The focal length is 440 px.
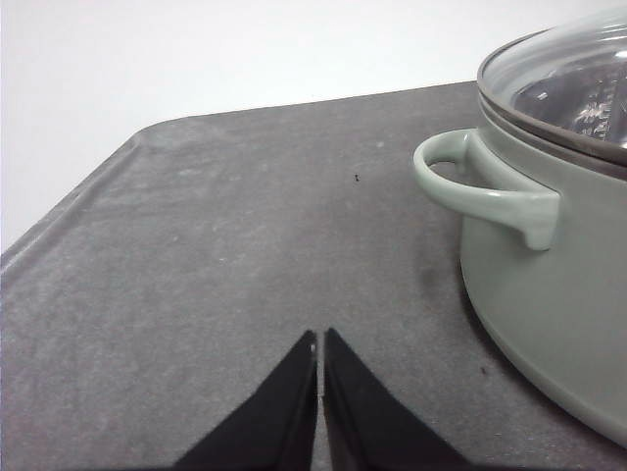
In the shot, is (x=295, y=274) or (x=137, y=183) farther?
(x=137, y=183)

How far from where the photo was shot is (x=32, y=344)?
0.327 metres

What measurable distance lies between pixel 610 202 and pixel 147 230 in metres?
0.408

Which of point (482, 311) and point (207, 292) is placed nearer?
point (482, 311)

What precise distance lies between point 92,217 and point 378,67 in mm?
464

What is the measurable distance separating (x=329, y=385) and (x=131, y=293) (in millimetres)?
306

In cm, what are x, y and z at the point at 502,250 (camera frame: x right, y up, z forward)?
(8.0, -0.7, 20.3)

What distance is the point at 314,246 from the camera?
38.2 centimetres

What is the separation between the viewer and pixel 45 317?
35.3 centimetres

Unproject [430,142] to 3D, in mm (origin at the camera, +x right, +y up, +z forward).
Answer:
(50, 44, 213)

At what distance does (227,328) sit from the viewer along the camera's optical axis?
12.33 inches

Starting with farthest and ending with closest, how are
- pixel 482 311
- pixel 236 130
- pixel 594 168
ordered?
pixel 236 130
pixel 482 311
pixel 594 168

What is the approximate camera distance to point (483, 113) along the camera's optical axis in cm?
20.9

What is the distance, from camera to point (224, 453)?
72mm

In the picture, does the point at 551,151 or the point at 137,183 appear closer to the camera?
the point at 551,151

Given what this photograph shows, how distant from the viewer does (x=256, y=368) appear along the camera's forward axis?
0.280 meters

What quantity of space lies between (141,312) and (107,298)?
0.139ft

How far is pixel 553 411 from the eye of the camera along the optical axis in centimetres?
22.7

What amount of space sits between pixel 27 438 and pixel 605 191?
0.318 meters

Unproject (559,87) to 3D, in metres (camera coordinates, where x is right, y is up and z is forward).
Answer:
(0.145, 0.091, 0.277)

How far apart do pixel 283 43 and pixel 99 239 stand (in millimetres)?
413

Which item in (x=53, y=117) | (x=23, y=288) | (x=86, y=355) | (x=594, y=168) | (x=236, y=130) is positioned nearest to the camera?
(x=594, y=168)

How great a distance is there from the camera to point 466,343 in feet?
0.892
